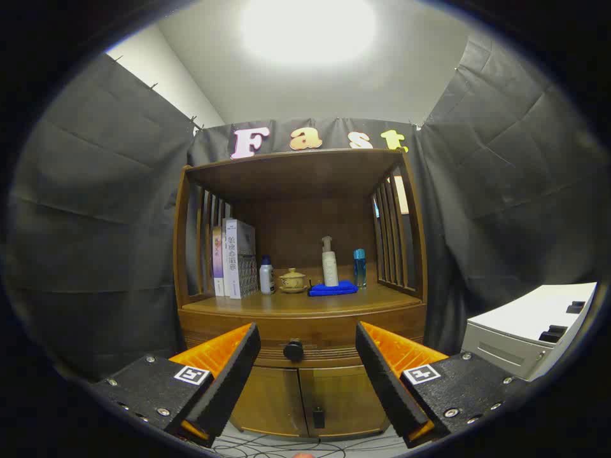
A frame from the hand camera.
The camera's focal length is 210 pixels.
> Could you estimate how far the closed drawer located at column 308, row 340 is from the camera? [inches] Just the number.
13.8
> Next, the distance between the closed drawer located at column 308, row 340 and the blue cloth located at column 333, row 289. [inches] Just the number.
8.7
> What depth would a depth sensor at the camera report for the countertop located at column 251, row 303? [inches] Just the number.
18.6
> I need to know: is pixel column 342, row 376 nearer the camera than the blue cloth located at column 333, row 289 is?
yes
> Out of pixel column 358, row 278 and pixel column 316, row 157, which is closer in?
pixel column 316, row 157
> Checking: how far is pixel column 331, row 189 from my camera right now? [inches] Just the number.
26.6
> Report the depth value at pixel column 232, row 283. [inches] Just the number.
20.5
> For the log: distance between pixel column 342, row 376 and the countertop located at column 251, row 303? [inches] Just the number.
11.5
